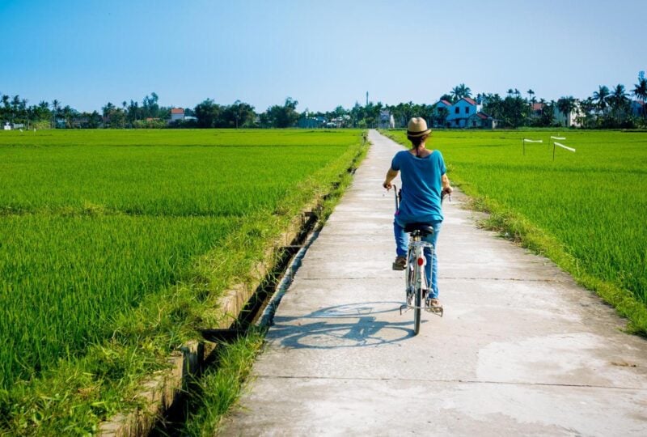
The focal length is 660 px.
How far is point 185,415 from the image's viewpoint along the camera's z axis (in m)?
3.00

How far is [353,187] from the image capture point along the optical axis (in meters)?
12.8

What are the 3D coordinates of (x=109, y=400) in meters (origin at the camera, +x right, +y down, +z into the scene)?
(-0.87, 0.74, 2.67)

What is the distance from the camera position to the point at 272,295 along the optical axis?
5.32 meters

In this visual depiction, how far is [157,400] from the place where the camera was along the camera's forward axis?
295 cm

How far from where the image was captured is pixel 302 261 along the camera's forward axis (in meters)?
5.84

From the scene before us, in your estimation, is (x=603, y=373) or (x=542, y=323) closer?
(x=603, y=373)

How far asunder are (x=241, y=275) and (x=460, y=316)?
188 cm

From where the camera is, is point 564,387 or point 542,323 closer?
point 564,387

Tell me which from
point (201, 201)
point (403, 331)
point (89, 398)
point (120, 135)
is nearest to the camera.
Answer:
point (89, 398)

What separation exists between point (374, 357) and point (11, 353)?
180cm

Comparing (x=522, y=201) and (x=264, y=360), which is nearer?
(x=264, y=360)

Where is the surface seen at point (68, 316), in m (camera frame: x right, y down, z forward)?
(-1.51, 0.58, 3.88)

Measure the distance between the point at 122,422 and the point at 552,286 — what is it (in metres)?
3.48

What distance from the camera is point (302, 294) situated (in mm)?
4707

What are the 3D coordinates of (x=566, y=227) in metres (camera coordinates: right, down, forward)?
(2.85, 0.11, 7.69)

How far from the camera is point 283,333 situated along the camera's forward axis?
3844 mm

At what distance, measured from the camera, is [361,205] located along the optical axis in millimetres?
9844

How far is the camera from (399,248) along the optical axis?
13.9ft

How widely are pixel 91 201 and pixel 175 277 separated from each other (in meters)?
6.17

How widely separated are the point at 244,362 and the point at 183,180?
37.7 feet

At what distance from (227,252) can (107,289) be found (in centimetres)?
151

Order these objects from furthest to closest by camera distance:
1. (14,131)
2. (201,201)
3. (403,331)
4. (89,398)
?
(14,131) → (201,201) → (403,331) → (89,398)
